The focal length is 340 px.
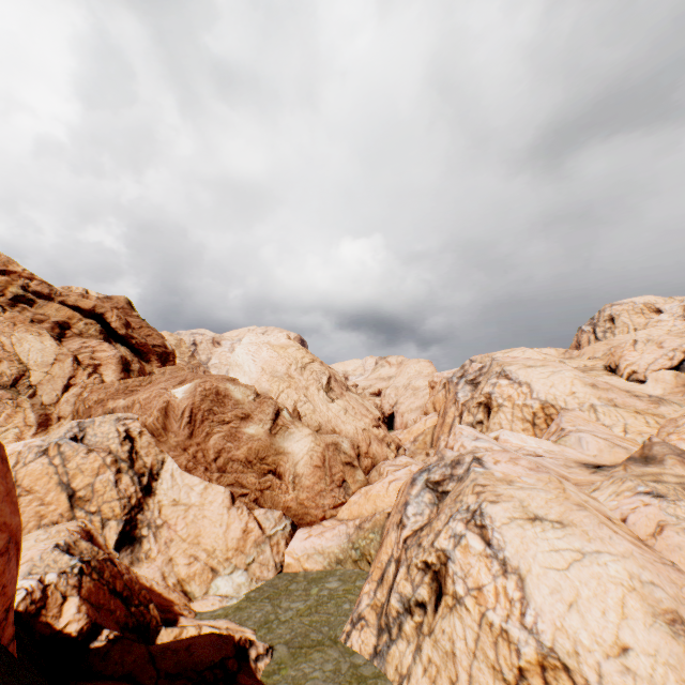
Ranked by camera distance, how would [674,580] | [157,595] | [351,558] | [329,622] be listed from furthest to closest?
[351,558]
[157,595]
[329,622]
[674,580]

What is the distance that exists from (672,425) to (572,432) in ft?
17.8

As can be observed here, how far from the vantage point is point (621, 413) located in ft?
91.1

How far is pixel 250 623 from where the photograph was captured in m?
16.5

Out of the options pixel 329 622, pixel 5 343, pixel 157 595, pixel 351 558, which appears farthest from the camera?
pixel 5 343

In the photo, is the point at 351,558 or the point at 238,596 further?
the point at 351,558

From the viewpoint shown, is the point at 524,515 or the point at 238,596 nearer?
the point at 524,515

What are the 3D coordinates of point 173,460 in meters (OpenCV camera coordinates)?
(-12.68, 8.90, 25.77)

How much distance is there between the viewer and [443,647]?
35.6 feet

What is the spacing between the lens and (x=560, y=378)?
3241 cm

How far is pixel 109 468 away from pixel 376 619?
62.4 feet

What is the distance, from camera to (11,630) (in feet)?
25.6

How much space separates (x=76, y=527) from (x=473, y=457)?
71.0 feet

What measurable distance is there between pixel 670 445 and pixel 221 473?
2830cm

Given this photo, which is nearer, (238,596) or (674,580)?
(674,580)

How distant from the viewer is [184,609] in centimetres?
1762

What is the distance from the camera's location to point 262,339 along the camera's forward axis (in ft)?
153

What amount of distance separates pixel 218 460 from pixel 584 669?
76.5 feet

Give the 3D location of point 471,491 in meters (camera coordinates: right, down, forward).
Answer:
(4.85, 5.61, 12.88)

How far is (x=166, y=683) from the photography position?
11398 mm

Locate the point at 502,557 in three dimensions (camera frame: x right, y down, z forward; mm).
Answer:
(4975, 6672, 10648)

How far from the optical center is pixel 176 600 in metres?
18.2

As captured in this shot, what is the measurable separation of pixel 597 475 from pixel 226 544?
2221 centimetres
